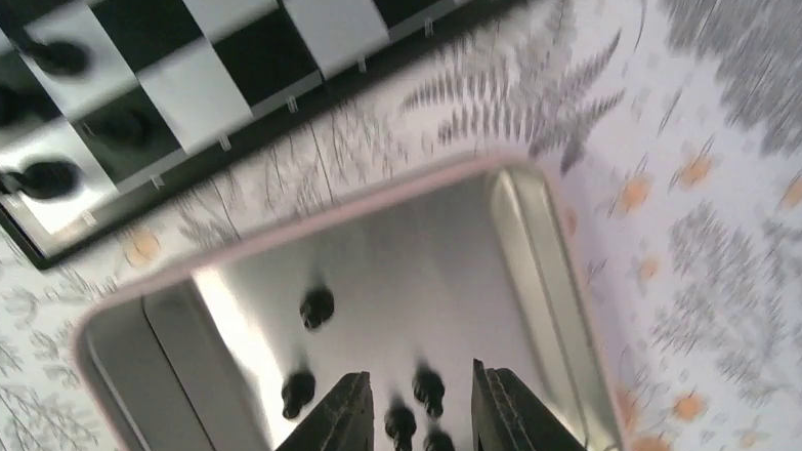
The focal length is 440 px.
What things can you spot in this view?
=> I can see a chequered board with dark pieces on it, an open metallic container with more dark pieces inside, a patterned cloth and black gripper fingers.
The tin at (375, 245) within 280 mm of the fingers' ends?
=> yes
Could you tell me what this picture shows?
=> A black gripper reaches over an open metallic container holding a few small dark pieces, beside a black-and-white chequered board on a cloth with a leaf and floral pattern.
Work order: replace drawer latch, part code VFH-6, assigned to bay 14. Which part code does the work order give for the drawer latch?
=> VFH-6
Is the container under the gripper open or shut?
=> It is open.
